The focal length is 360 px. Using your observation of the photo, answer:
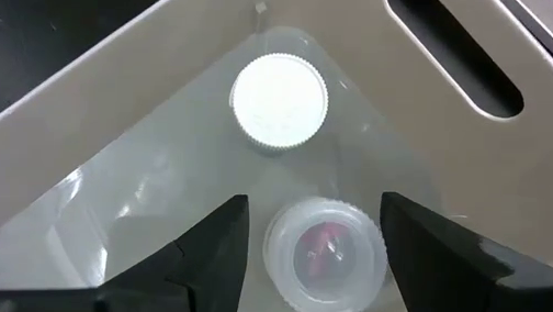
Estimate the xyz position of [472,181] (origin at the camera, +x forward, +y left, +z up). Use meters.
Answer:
(0.132, -0.074, -0.010)

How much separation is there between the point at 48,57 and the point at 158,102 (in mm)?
53

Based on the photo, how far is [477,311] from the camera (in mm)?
62

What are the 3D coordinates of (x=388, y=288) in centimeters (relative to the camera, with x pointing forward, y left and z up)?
(15.4, -4.9, -5.7)

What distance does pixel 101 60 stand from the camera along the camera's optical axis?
0.357ft

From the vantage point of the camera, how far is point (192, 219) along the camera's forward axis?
6.07 inches

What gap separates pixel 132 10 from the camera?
0.166 metres

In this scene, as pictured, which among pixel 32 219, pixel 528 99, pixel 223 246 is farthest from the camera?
pixel 32 219

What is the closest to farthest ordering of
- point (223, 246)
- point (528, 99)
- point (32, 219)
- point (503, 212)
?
point (223, 246), point (528, 99), point (503, 212), point (32, 219)

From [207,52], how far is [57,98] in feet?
0.202

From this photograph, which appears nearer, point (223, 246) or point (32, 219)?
point (223, 246)

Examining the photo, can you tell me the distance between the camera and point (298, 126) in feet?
0.332

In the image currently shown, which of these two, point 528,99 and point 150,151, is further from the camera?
point 150,151

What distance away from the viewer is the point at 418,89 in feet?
0.432

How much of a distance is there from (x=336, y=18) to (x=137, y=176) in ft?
0.344

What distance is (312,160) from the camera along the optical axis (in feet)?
0.529

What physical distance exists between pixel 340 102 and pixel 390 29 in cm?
4.8

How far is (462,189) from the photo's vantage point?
14.1 centimetres

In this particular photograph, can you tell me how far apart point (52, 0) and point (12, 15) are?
0.018 m

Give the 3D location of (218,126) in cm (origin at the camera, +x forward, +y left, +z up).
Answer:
(16.0, 2.5, 1.3)

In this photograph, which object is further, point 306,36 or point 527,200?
point 306,36

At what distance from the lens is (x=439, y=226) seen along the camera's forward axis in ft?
0.263
